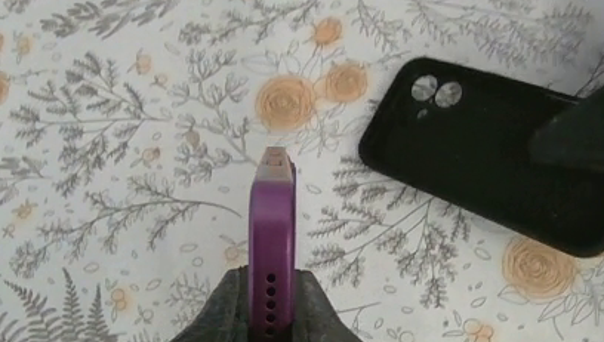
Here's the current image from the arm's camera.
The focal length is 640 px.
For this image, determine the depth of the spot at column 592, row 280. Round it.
0.35 metres
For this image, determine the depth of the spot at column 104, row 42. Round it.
0.46 metres
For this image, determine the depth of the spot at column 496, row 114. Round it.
0.39 metres
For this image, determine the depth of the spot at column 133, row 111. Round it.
0.43 metres
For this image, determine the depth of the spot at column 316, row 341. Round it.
0.10 metres
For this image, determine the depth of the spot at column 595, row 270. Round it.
0.35 metres
